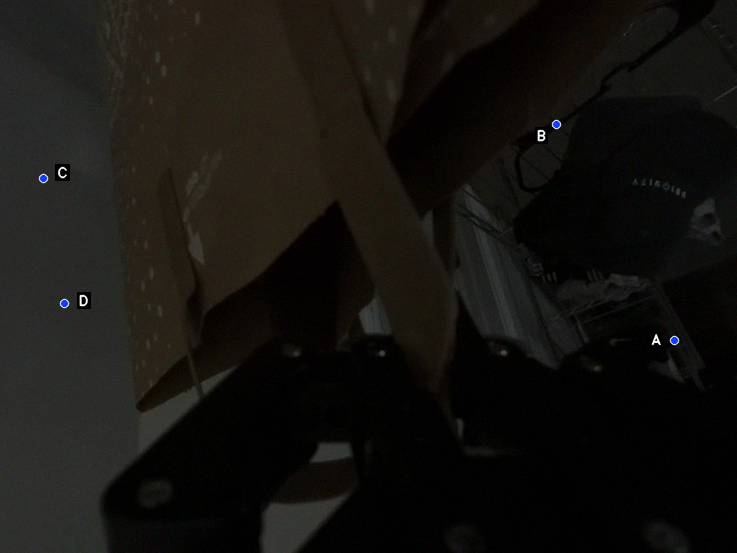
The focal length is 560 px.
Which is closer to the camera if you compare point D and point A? Point D
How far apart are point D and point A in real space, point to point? About 2.420 m
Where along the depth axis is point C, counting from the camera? About 0.565 m
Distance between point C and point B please About 0.620 m
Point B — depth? About 0.754 m
